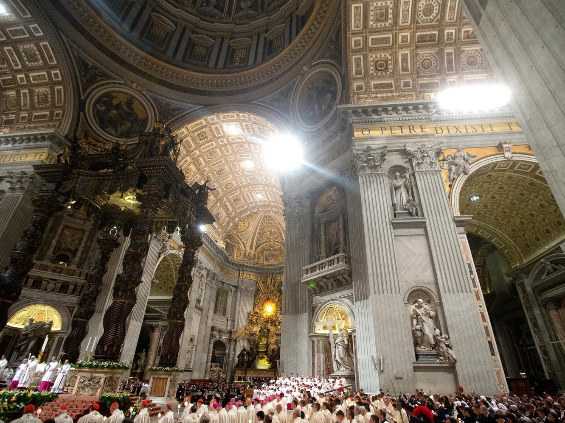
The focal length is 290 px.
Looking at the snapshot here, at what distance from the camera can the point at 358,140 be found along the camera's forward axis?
11269mm

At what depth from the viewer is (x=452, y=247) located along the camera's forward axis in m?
8.83

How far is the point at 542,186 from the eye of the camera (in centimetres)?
1045

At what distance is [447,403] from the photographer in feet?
19.5

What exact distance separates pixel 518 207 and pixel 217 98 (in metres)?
16.9

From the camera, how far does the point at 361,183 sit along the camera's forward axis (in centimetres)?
1039

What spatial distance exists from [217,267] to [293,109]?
14.2 meters

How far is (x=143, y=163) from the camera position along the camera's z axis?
826cm

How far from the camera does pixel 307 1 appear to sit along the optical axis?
1546cm

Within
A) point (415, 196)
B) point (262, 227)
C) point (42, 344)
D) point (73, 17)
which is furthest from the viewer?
point (262, 227)

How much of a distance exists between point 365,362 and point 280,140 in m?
13.3

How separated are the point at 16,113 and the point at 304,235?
1605 cm

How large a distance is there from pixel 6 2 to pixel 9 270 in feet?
40.8

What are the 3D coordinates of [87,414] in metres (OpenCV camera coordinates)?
(-3.25, 3.39, 4.90)

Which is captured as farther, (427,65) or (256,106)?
(256,106)

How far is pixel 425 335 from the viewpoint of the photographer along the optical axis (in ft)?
26.2

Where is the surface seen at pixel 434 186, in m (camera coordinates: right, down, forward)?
(5.37, -0.87, 9.97)

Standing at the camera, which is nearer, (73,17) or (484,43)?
(484,43)

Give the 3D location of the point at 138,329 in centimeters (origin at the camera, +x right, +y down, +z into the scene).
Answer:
(-703, 582, 1431)

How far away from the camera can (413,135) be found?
10.9 meters

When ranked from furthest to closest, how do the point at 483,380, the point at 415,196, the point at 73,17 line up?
the point at 73,17, the point at 415,196, the point at 483,380

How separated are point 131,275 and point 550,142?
7946 millimetres
